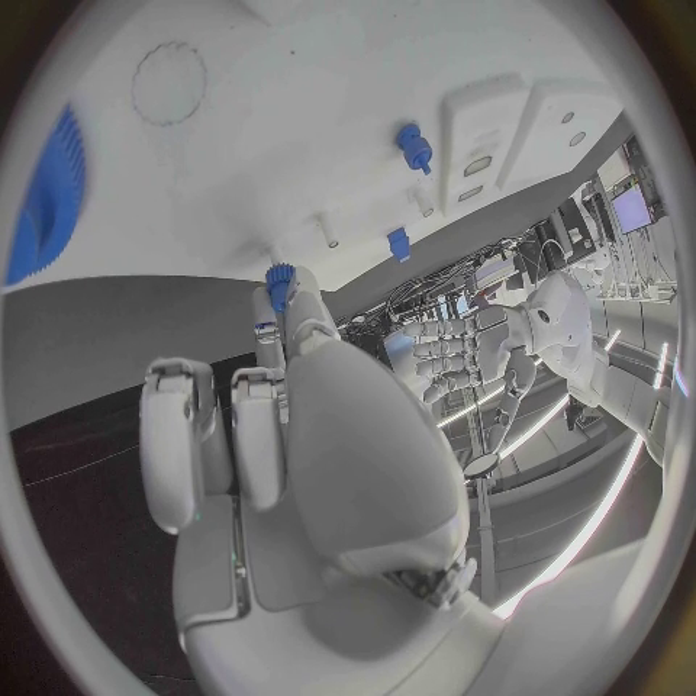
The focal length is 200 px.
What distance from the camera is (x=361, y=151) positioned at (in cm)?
7.8

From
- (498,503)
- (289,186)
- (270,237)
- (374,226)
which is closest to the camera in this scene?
(289,186)

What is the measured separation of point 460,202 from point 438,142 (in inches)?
3.10

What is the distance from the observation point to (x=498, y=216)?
0.763ft

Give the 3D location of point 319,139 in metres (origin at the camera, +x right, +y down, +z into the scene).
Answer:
(-0.010, -0.071, 0.064)

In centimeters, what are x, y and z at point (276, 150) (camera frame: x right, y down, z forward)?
(-2.7, -6.4, 6.1)

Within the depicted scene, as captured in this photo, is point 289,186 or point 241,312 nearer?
point 289,186

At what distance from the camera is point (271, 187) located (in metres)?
0.08

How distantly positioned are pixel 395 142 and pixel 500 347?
0.818 ft

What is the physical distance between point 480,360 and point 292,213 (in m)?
0.26

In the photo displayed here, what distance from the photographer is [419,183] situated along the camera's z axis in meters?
0.12

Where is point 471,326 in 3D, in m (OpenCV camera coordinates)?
(0.177, -0.023, 0.233)

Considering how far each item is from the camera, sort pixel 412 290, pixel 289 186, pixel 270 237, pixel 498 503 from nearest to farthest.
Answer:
pixel 289 186 → pixel 270 237 → pixel 412 290 → pixel 498 503

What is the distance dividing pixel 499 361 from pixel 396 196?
227mm

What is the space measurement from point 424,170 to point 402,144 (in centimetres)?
1.6

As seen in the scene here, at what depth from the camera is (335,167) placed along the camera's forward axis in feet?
0.27

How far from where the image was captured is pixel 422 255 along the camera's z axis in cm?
31.0

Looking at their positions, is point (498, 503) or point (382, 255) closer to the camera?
point (382, 255)

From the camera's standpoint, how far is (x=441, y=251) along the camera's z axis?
1.069ft

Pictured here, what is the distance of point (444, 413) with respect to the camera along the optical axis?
451.4cm

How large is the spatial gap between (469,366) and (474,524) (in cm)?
353.2

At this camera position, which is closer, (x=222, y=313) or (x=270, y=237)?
(x=270, y=237)

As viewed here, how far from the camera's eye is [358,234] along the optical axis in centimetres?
15.8
